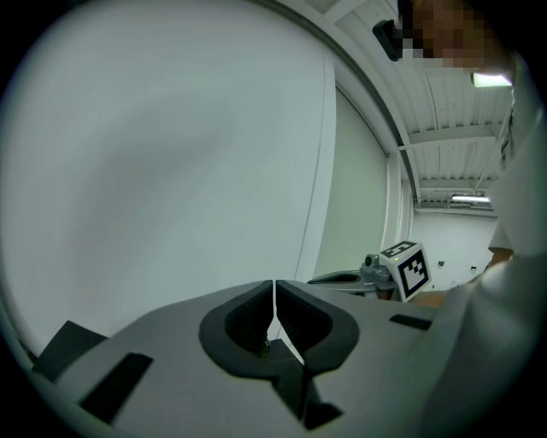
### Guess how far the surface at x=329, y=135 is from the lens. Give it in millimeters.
around 491 mm

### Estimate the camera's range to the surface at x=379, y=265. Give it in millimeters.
around 180 mm

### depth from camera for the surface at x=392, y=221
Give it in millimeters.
around 1395 mm

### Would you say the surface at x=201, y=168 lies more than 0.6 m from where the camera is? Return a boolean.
false

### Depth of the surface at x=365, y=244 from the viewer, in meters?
around 1.10 m

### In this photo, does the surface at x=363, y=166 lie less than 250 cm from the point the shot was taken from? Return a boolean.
true

